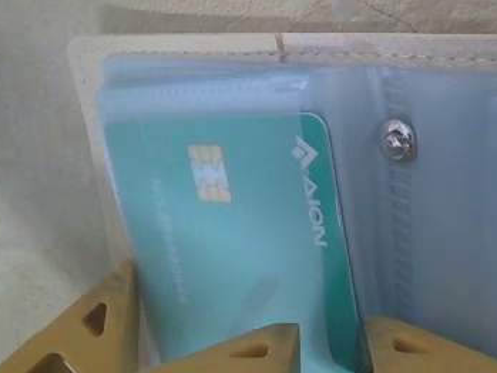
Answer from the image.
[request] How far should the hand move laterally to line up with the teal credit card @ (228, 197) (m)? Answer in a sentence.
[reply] In the left-right direction, the teal credit card @ (228, 197) is displaced from the claw by 0.019m to the left.
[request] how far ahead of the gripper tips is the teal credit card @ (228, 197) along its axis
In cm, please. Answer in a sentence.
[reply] Projected onto the approach axis, the distance from the fingertips to the teal credit card @ (228, 197) comes to 1.6cm.
